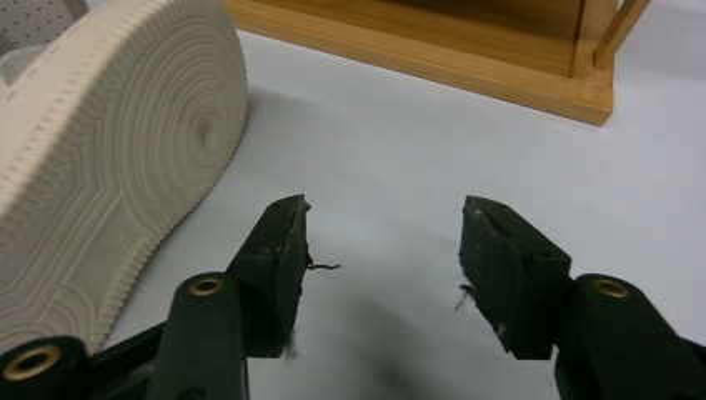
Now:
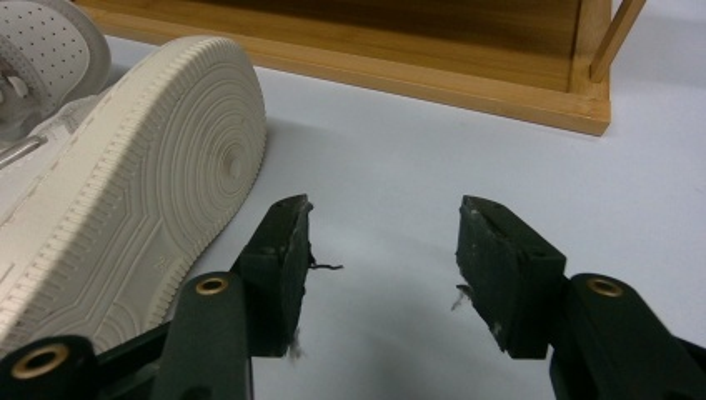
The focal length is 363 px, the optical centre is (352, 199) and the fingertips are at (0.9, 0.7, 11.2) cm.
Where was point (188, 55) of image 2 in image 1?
[156, 4]
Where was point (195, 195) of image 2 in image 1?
[163, 167]
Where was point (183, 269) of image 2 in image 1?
[149, 248]
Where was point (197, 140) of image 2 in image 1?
[166, 105]
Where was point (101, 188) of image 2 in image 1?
[43, 153]
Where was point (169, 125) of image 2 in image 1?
[131, 84]
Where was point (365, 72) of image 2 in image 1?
[358, 43]
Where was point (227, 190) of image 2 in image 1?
[201, 163]
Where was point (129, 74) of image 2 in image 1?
[82, 20]
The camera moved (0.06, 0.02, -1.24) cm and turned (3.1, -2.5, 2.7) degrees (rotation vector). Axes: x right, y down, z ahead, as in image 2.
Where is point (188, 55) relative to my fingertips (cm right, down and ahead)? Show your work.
In image 1: (156, 4)
Lens distortion: small, but the point shifts too little to triangulate reliably
Depth ≈ 12.6 cm
Right of the camera = (x − centre x) × depth ÷ focal length = (188 − 352) × 12.6 ÷ 363 = -5.7 cm
Down from the camera = (y − centre y) × depth ÷ focal length = (55 − 199) × 12.6 ÷ 363 = -5.0 cm
Offset = (right, down, depth) − fingertips = (-5.7, -5.0, 12.6) − (0.9, 0.7, 11.2) = (-6.6, -5.7, 1.4) cm
Between the fingers? no
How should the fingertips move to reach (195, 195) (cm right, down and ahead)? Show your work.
In image 1: (163, 167)
Lens distortion: small
Without the rotation = (163, 167) rotated by (-3.1, 2.5, -2.7) degrees = (182, 196)
Parallax in x = 182 − 195 = -13 px
Pixels from centre = 182 − 352 = -170 px
Depth = (focal length × move right − pixels from centre × move ahead) ÷ parallax = (363 × 0.06 − (-170) × (-1.24)) ÷ (-13) = (21.78 − 210.8) ÷ (-13) = -189.02 ÷ (-13) = 14.5 cm
Right of the camera = (x − centre x) × depth ÷ focal length = (195 − 352) × 14.5 ÷ 363 = -6.3 cm
Down from the camera = (y − centre y) × depth ÷ focal length = (195 − 199) × 14.5 ÷ 363 = -0.2 cm
Offset = (right, down, depth) − fingertips = (-6.3, -0.2, 14.5) − (0.9, 0.7, 11.2) = (-7.2, -0.9, 3.3) cm
Between the fingers? no
